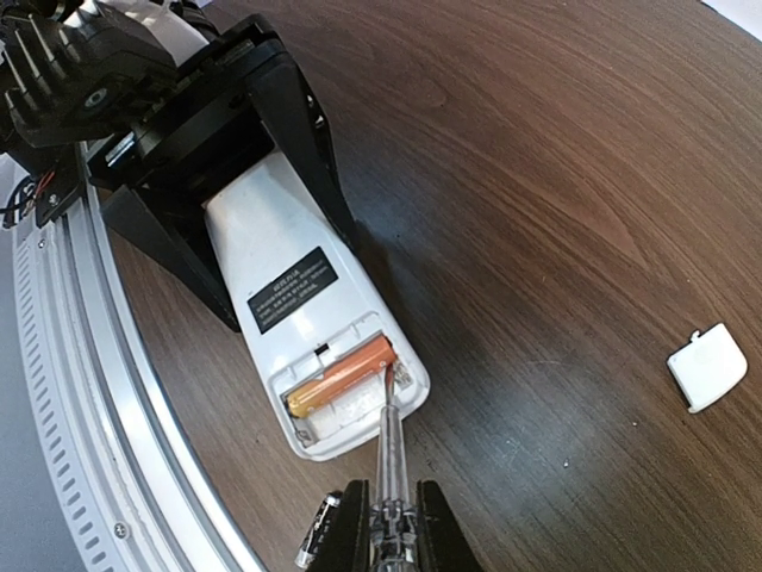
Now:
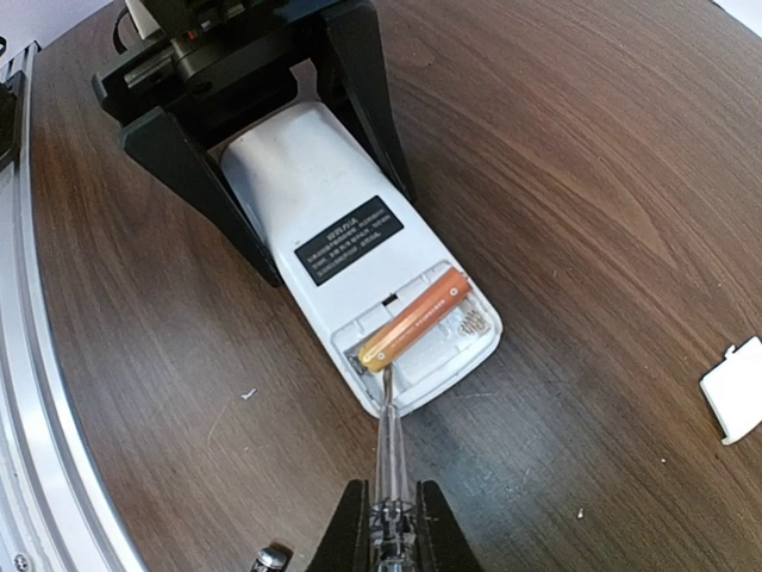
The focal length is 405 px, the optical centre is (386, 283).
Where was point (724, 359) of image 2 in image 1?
[690, 342]
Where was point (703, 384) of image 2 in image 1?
[669, 363]
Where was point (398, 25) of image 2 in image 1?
[414, 67]
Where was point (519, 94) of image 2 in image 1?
[518, 128]
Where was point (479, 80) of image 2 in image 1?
[484, 117]
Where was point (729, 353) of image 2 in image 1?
[694, 337]
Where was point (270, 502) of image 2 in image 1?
[333, 458]
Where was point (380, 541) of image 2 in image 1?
on the gripper
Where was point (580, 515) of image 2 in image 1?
[566, 464]
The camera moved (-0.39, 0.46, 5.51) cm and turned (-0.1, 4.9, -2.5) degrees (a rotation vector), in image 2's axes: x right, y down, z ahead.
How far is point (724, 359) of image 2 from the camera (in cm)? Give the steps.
In image 1: (690, 342)
Lens distortion: too large to triangulate
Depth ≈ 14.0 cm
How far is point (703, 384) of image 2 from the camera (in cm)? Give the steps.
In image 1: (669, 363)
Lens distortion: too large to triangulate
Depth ≈ 13.5 cm
